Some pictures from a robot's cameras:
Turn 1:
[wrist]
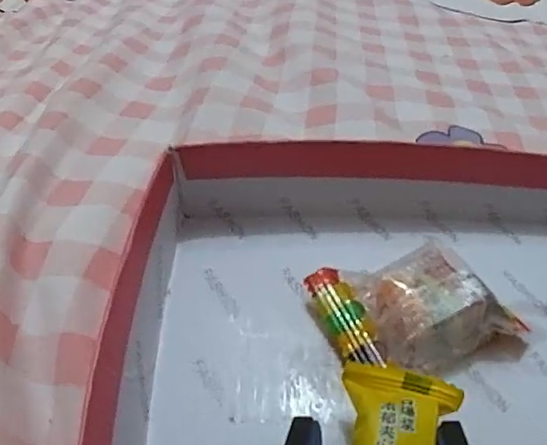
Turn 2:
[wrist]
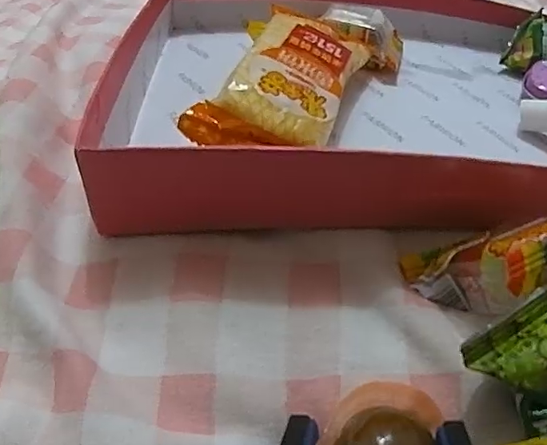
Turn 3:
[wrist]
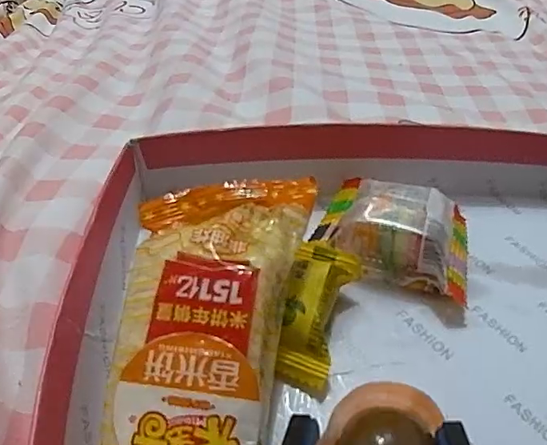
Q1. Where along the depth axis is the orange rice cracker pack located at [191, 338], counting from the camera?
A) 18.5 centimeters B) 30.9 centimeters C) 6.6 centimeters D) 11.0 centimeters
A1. D

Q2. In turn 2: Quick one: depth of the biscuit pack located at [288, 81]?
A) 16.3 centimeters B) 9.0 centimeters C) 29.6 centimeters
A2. A

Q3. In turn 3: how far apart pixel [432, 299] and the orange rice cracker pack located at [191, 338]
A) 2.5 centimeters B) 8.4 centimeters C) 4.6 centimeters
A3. B

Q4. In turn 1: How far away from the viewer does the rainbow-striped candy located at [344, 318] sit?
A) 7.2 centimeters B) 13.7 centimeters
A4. B

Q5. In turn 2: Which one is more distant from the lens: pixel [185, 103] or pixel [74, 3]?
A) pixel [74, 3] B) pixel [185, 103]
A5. A

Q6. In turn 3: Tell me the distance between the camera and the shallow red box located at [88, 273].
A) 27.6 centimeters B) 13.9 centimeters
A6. B

